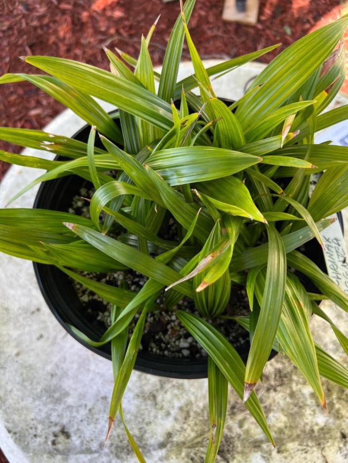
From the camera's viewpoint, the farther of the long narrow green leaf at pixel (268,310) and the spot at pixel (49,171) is the spot at pixel (49,171).
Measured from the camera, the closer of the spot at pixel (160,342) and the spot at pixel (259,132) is the spot at pixel (259,132).
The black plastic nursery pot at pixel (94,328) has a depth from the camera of 58.5 centimetres.
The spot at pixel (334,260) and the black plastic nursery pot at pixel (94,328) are 23.1 centimetres apart.
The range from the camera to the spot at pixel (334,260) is 58.6 centimetres.
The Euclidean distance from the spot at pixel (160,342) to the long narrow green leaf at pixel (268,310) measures 17.4 centimetres.
